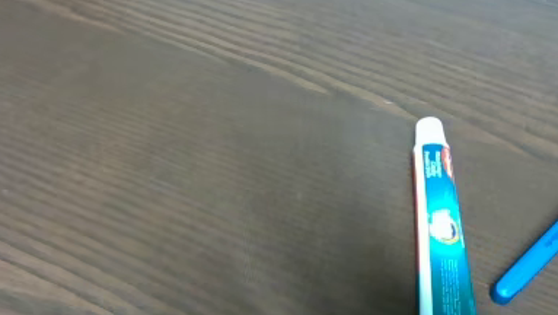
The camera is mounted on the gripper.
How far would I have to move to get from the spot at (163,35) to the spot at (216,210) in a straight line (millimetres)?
160
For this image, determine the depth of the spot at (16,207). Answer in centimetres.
25.8
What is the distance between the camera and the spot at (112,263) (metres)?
0.237
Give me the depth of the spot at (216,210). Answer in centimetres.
25.7
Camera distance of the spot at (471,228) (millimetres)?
250
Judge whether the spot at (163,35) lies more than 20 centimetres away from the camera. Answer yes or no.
yes
